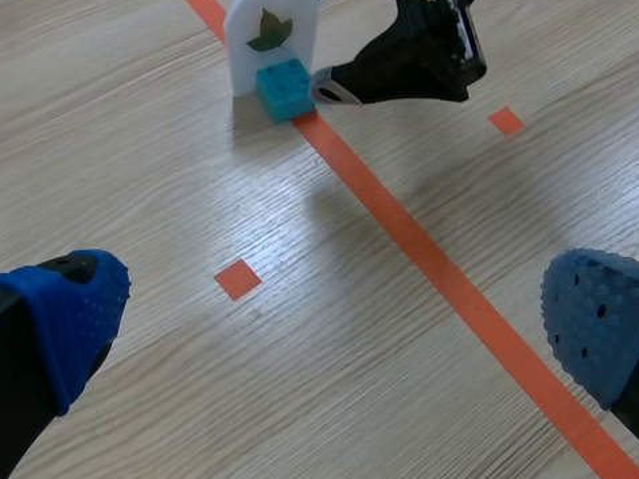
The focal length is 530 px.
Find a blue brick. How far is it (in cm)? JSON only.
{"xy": [281, 82], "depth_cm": 34.1}
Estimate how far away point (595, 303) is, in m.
0.090
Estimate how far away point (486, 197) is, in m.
0.328
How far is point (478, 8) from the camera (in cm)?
39.8
